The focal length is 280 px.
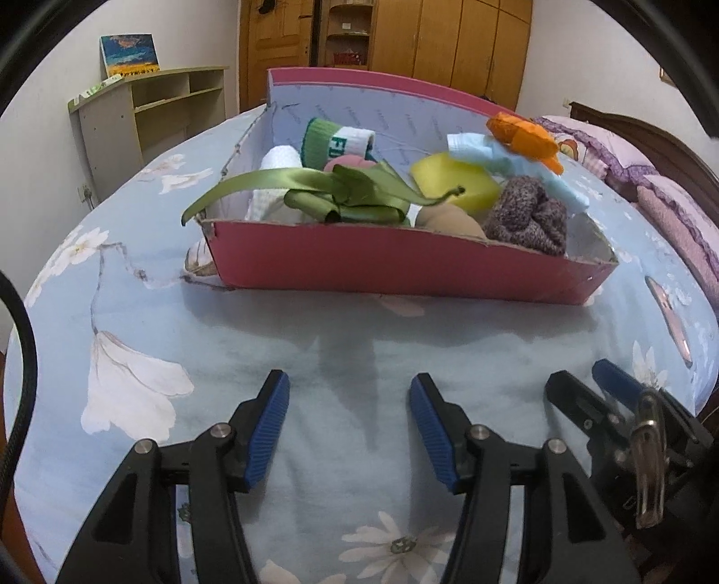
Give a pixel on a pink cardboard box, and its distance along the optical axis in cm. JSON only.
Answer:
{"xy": [404, 264], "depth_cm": 12.8}

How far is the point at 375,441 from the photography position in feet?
0.332

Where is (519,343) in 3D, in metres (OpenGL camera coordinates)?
(0.099, -0.021, -0.137)

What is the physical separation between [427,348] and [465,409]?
0.117 ft

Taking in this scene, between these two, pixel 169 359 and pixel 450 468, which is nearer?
pixel 450 468

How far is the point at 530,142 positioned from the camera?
0.438 feet

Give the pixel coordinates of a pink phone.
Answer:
[669,315]

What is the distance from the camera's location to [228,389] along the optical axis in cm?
10.6

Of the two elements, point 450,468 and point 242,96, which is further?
point 242,96

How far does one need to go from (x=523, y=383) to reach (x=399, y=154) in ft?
0.752

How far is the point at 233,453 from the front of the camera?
2.70 inches

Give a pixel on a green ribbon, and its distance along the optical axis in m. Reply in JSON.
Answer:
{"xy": [333, 196], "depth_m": 0.112}

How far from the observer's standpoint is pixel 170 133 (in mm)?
1325

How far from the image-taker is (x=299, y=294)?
0.143 meters

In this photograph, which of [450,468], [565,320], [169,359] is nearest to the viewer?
[450,468]

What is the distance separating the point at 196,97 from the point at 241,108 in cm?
144.0

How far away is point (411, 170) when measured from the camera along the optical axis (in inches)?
8.77

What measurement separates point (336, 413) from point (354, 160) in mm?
149

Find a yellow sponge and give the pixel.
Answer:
[453,186]

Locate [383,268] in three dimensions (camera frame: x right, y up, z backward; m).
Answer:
(0.017, 0.018, -0.131)

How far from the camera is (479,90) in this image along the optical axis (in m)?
1.885
